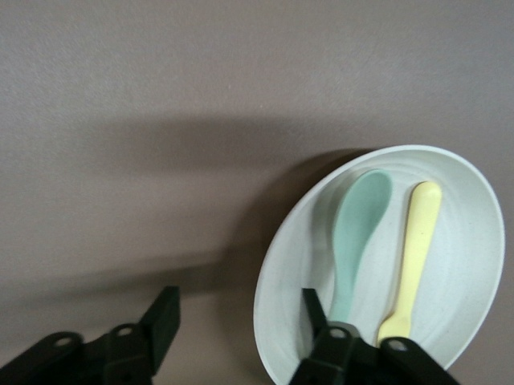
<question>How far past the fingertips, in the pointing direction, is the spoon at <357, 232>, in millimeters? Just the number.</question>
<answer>45</answer>
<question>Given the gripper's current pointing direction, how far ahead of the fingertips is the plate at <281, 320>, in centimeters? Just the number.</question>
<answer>4.7</answer>
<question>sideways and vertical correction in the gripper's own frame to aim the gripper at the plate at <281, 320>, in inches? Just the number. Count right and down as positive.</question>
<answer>[+1.0, +1.1]</answer>
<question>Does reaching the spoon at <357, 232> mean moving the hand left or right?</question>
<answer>right</answer>
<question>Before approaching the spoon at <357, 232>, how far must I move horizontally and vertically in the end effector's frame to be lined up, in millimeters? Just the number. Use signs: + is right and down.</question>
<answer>[+75, -34]</answer>
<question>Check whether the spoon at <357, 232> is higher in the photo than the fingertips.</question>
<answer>yes</answer>
